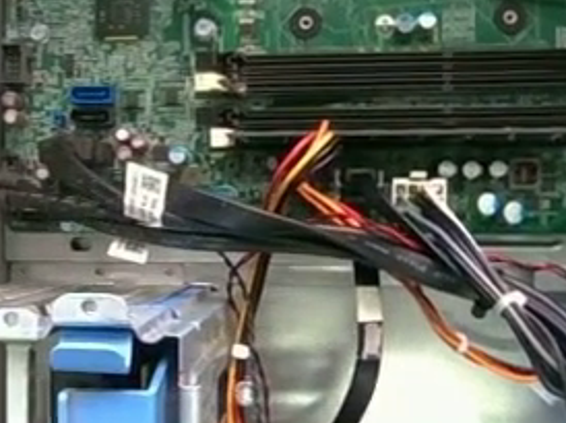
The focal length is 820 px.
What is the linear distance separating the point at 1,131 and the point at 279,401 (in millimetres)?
155

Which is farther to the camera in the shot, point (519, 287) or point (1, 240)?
point (1, 240)

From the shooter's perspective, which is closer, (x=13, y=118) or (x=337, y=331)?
(x=13, y=118)

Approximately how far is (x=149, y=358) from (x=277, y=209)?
86 millimetres

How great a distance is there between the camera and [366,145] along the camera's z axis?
307 mm

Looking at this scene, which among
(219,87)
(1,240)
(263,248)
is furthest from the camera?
(1,240)

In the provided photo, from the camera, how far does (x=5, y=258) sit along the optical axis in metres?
0.328

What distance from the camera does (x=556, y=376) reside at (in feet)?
0.800

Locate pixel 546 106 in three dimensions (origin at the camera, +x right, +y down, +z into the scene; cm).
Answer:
(9.4, -3.8, 30.4)

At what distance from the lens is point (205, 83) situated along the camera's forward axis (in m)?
0.298

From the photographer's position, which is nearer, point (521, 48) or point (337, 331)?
point (521, 48)

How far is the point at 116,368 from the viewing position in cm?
17.4

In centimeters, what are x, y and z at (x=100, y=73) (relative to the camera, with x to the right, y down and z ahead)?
(-7.2, -5.4, 31.8)

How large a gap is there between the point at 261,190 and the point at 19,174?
0.307ft

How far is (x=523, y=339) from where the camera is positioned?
24.3 cm

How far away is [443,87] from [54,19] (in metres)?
0.152

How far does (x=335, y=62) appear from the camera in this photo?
310 mm

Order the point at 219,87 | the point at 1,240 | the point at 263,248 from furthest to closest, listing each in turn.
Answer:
1. the point at 1,240
2. the point at 219,87
3. the point at 263,248

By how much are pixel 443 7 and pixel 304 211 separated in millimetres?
99

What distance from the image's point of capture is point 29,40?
318mm

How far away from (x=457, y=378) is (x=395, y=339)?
28 mm

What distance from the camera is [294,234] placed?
24.5 cm

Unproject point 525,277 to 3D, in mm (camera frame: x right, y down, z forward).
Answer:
(90, 25, 314)
